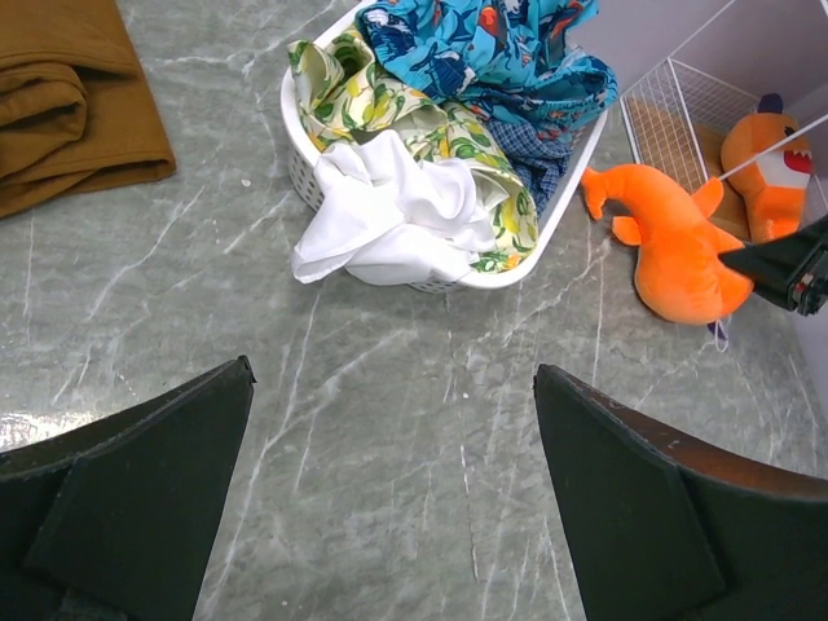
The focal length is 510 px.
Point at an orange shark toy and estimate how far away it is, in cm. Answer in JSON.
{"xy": [682, 281], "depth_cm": 54.2}
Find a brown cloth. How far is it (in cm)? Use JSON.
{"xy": [82, 130], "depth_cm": 32.6}
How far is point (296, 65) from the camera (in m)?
0.320
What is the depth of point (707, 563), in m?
0.062
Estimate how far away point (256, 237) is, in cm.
40.2
